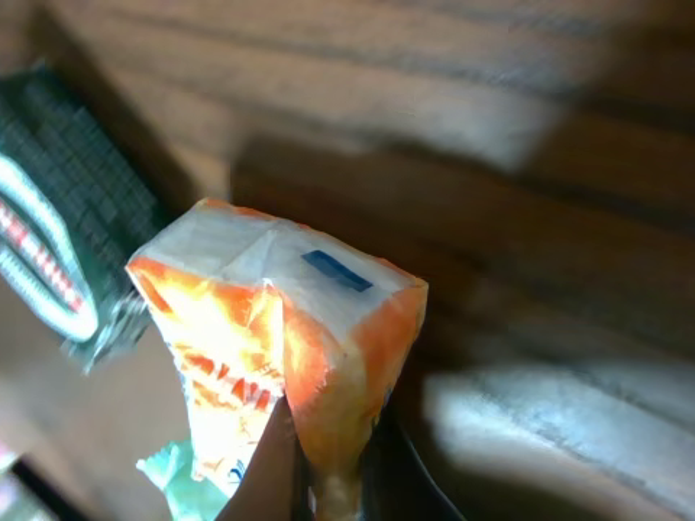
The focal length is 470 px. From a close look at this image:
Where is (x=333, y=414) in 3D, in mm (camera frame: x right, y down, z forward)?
(-2, 23, 71)

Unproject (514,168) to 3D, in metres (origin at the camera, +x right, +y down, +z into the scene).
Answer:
(0.024, -0.013, 0.068)

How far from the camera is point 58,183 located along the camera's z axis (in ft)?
0.324

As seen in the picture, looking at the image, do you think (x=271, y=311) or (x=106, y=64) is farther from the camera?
(x=106, y=64)

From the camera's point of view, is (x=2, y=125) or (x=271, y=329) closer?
(x=271, y=329)

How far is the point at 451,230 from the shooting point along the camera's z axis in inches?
3.08

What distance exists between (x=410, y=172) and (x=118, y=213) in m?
0.068

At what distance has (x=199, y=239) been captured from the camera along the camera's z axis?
0.271 ft

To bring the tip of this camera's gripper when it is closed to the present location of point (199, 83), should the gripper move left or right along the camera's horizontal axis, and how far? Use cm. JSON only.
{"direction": "left", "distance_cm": 2.3}

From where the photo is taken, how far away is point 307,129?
8.3 cm

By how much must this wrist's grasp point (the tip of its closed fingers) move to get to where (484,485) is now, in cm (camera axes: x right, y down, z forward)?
(3.6, 1.5, 1.0)

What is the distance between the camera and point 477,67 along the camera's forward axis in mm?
64

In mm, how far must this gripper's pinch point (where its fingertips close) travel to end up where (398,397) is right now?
21

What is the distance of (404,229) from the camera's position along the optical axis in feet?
0.271

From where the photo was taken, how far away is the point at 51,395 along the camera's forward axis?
0.284m

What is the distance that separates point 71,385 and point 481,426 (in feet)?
0.770

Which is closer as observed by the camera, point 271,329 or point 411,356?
point 271,329

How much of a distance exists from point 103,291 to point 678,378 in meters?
0.109

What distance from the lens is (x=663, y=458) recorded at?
0.079m

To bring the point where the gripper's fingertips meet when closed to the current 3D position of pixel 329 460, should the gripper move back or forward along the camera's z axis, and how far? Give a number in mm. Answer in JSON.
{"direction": "back", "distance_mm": 21}

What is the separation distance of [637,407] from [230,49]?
9.1 centimetres

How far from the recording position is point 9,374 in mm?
321

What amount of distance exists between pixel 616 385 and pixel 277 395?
56 millimetres

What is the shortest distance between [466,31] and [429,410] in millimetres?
74

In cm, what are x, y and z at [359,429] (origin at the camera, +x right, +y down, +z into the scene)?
(0.2, 2.6, 7.3)
